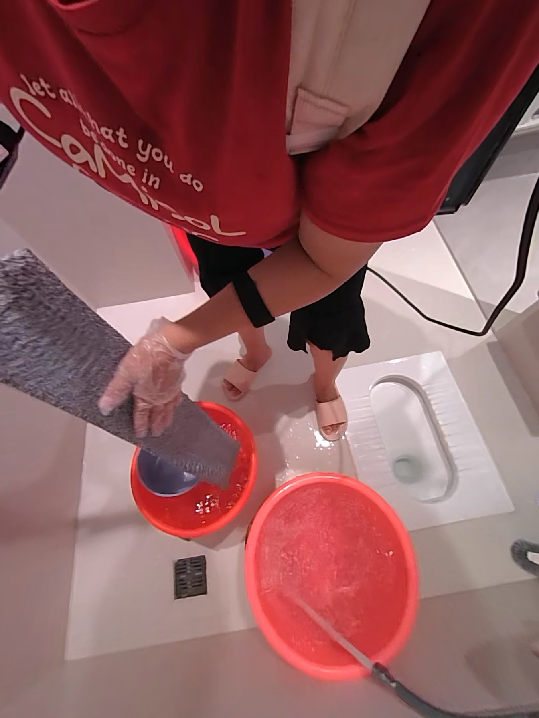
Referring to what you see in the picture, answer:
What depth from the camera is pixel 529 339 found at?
0.989 metres

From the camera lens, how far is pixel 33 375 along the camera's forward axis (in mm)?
282

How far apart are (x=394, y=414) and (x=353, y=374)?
0.208 m

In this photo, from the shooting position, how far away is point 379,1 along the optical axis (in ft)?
0.332

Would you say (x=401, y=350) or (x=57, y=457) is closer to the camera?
(x=57, y=457)

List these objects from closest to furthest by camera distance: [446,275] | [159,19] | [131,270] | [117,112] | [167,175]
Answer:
1. [159,19]
2. [117,112]
3. [167,175]
4. [131,270]
5. [446,275]

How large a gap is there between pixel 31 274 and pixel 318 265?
0.267m

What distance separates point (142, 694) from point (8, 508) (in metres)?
0.573

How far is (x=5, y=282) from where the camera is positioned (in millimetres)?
246

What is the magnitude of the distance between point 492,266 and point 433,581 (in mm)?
1210

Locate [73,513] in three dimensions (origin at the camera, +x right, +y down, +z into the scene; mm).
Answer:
(-656, 517, 974)

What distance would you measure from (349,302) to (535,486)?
0.875 metres

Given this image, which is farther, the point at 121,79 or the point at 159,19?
the point at 121,79

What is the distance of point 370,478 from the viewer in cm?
92.5

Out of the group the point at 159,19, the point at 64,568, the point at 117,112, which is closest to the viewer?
the point at 159,19

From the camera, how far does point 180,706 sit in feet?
2.174

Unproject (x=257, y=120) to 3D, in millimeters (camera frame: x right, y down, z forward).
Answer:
(-6, -114, 138)

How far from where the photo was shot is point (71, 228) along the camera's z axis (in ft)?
3.143

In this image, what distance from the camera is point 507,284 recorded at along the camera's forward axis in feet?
3.847

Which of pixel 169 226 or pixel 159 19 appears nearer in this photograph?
pixel 159 19

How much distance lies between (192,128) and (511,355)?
50.77 inches

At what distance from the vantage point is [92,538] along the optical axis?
978 millimetres

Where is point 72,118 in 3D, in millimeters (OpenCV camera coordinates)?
(-127, -155, 188)
